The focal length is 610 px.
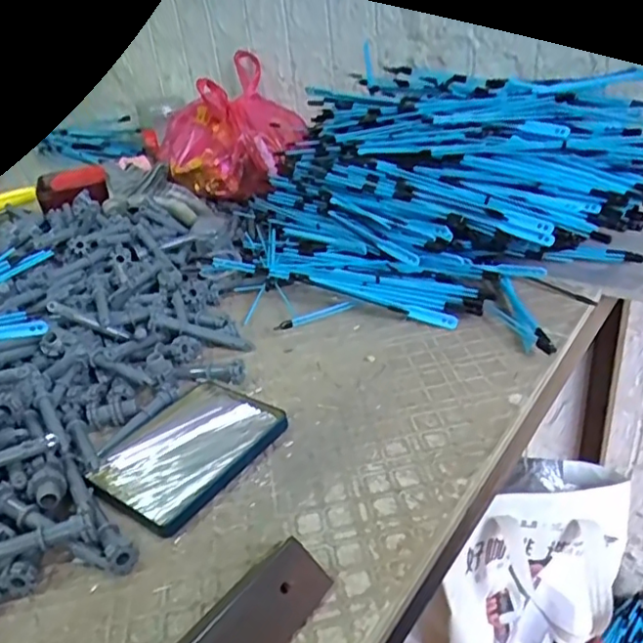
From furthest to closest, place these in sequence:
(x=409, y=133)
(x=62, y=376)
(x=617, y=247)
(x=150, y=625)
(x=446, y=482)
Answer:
(x=409, y=133)
(x=617, y=247)
(x=62, y=376)
(x=446, y=482)
(x=150, y=625)

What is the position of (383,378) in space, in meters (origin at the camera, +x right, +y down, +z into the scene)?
(0.052, 0.048, 0.510)

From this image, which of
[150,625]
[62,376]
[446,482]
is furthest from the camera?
[62,376]

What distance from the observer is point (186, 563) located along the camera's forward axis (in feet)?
1.22

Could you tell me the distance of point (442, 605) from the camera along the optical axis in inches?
28.96

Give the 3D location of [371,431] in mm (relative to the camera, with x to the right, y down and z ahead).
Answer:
(38, 82, 455)

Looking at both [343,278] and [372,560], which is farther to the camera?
[343,278]

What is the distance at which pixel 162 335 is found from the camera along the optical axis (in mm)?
578

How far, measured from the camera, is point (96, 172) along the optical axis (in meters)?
0.83

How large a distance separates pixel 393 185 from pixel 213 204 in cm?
32.9

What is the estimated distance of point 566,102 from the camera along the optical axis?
24.65 inches

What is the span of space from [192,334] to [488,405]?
267 mm

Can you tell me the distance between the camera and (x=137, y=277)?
0.65 meters

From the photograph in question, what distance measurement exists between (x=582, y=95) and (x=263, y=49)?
48.1 cm

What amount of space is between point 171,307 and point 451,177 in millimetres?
316

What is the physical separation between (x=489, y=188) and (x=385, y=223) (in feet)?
0.35

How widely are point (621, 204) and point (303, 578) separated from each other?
1.488 feet

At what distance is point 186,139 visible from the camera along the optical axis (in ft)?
2.81

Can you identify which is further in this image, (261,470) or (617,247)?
(617,247)

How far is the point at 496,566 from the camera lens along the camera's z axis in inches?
29.67

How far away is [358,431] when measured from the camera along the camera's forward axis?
1.499ft

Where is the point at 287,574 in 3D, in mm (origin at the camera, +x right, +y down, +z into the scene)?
(-19, 139, 337)

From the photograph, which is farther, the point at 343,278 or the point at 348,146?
the point at 348,146
